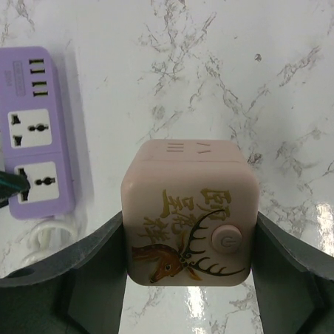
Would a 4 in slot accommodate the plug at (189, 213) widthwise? Yes
